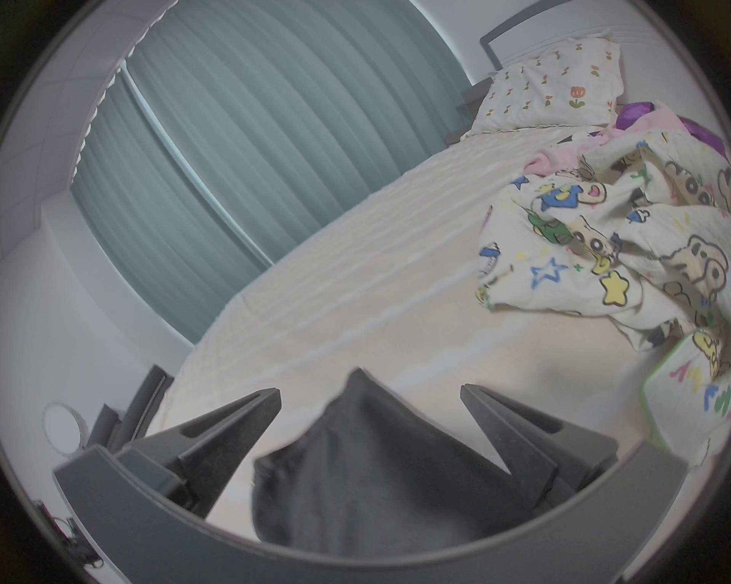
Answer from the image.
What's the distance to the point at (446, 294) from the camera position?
6.9 inches.
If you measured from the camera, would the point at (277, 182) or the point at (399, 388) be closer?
The point at (399, 388).
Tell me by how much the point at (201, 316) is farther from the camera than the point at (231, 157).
25.7 inches.
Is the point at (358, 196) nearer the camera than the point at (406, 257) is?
No.
